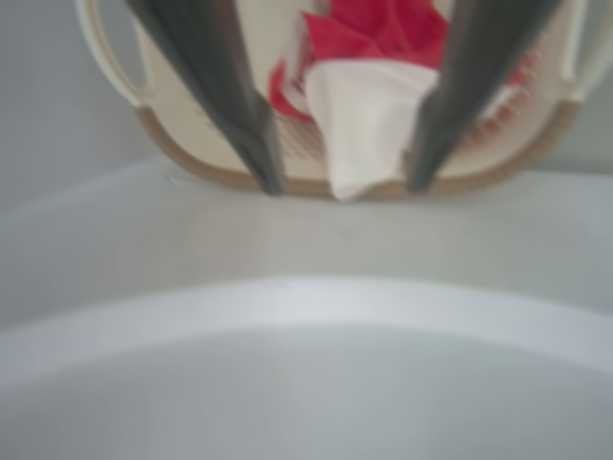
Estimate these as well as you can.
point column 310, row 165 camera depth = 0.239 m
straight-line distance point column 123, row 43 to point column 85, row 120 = 0.143 m
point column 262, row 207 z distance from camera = 0.210 m
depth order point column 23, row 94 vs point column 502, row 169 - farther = point column 23, row 94
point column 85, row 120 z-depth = 0.476 m
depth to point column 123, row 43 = 0.395 m
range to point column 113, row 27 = 0.391 m
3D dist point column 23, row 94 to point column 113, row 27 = 0.221 m
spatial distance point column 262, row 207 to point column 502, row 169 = 0.164 m
